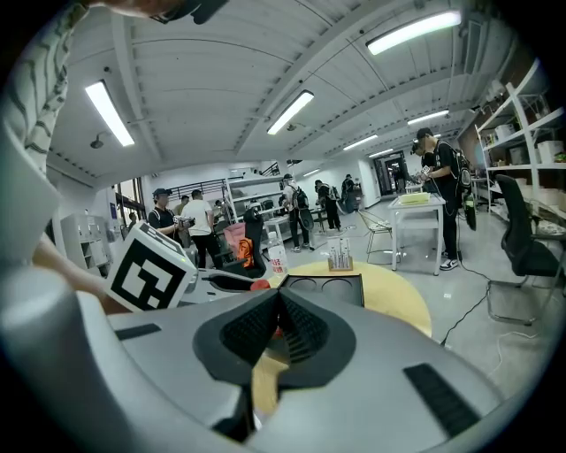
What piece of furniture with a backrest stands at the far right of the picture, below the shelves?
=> It is a black office chair.
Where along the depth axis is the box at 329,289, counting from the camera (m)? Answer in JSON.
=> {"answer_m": 0.34}
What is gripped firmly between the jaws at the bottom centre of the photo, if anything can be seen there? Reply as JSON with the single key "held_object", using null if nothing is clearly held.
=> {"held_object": null}
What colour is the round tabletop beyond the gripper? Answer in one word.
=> Yellow
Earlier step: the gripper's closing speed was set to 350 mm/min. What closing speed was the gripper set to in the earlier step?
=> The gripper's closing speed was set to 350 mm/min.
